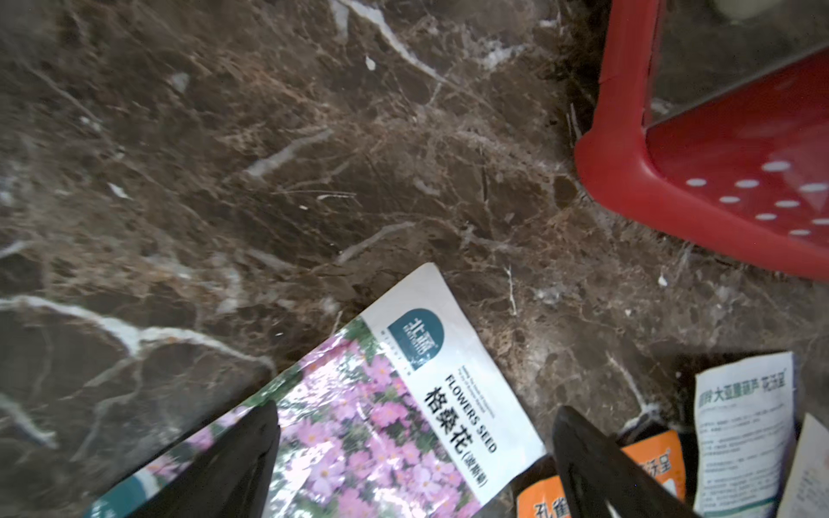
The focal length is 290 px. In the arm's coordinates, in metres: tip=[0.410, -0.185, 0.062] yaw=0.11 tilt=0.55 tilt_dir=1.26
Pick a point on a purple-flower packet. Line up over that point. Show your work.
Purple-flower packet: pixel (381, 404)
Going straight down, the gripper lands at: (388, 375)
Gap right in the image ≈ -0.002 m
Gap up in the image ≈ -0.013 m
Image right, in the arm's axes = (cos(yaw), sin(yaw)) = (cos(0.11), sin(0.11)) = (0.994, 0.110)
Image up, in the arm's axes = (-sin(yaw), cos(yaw)) = (-0.110, 0.994)
Move = gap right × image right + gap up × image up = -0.002 × (0.994, 0.110) + (-0.013) × (-0.110, 0.994) = (-0.001, -0.013) m
Target = tip + move = (0.410, -0.185) + (-0.001, -0.013) = (0.409, -0.198) m
Distance to move = √((-0.001)² + (-0.013)²) = 0.013 m
Lined up already (within 0.02 m)? 0.013 < 0.02, so yes
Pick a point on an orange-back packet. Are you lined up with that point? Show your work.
Orange-back packet: pixel (659, 448)
Going straight down, the gripper lands at: (388, 375)
Gap right in the image ≈ 0.160 m
Gap up in the image ≈ -0.052 m
Image right, in the arm's axes = (cos(yaw), sin(yaw)) = (cos(0.11), sin(0.11)) = (0.994, 0.110)
Image up, in the arm's axes = (-sin(yaw), cos(yaw)) = (-0.110, 0.994)
Move = gap right × image right + gap up × image up = 0.160 × (0.994, 0.110) + (-0.052) × (-0.110, 0.994) = (0.165, -0.034) m
Target = tip + move = (0.410, -0.185) + (0.165, -0.034) = (0.575, -0.219) m
Distance to move = √(0.165² + (-0.034)²) = 0.168 m
Lined up (within 0.02 m)? 0.168 ≥ 0.02, so no
